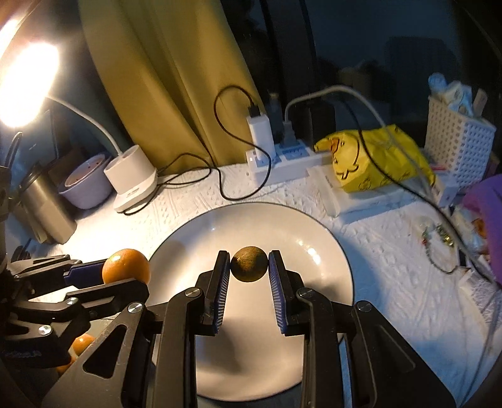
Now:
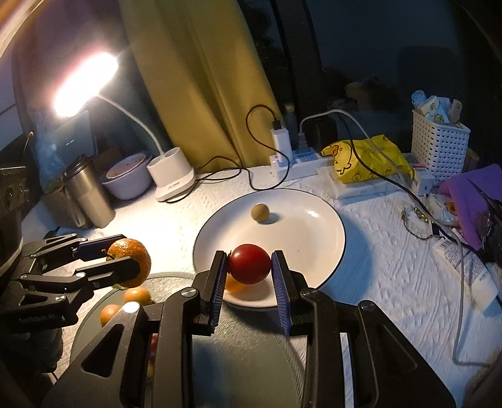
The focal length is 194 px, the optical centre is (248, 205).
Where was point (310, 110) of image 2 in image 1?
[299, 93]
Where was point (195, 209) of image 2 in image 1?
[152, 224]
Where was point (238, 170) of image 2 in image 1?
[208, 170]
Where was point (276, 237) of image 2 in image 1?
hidden
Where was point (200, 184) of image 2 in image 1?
[163, 190]
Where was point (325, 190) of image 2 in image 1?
[320, 201]
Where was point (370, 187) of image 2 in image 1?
[382, 198]
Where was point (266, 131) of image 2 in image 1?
[241, 120]
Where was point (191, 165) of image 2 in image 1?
[154, 165]
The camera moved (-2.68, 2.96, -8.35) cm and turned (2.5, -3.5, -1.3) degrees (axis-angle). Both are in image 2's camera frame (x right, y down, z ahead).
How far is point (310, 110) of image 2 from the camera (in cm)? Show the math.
Match in image 1: (299, 93)
Lens distortion: too large to triangulate
Estimated depth ~ 36.9 cm
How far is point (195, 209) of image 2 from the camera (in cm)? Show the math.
Match in image 1: (152, 224)
Lens distortion: too large to triangulate
Estimated depth ~ 34.4 cm
